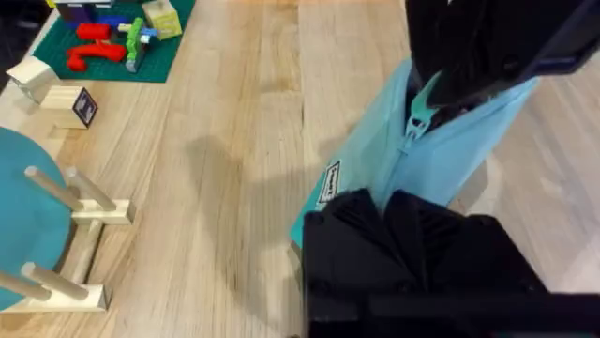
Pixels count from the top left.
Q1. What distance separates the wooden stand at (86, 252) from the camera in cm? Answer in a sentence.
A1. The wooden stand at (86, 252) sits 25.9 centimetres from the camera.

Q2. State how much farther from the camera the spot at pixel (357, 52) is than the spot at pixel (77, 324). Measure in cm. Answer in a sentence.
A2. Seen from the camera, the spot at pixel (357, 52) lies further off than the spot at pixel (77, 324) by about 16.3 centimetres.

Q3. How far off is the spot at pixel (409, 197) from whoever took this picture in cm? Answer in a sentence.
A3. Along the camera's viewing axis, the spot at pixel (409, 197) is 17.7 centimetres out.

